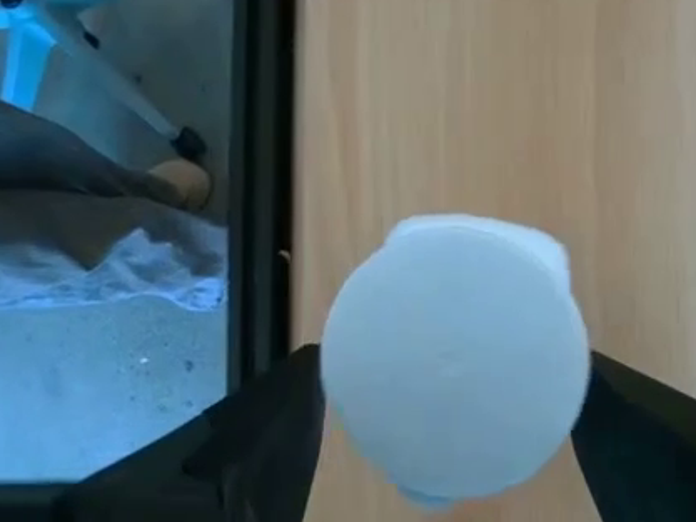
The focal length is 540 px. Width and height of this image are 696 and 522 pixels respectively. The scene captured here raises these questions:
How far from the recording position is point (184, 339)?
43.43 inches

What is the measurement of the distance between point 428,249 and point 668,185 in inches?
4.13

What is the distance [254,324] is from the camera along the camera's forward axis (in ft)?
0.603

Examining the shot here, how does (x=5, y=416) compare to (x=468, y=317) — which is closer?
(x=468, y=317)

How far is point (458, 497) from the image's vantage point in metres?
0.070

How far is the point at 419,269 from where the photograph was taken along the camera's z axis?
72mm

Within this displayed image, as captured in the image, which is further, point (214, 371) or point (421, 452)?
point (214, 371)

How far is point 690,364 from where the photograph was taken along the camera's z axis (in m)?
0.135

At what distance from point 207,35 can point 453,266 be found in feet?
3.957

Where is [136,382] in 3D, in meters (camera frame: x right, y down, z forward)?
(-0.429, 0.249, 1.131)

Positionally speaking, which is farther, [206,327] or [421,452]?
[206,327]

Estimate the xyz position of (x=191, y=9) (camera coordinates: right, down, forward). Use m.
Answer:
(-0.322, -0.524, 1.157)

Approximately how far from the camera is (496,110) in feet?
0.510

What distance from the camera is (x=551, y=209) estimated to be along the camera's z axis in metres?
0.149

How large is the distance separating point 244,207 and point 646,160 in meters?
0.126

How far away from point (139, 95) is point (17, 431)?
76.9 cm

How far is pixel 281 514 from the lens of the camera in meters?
0.076
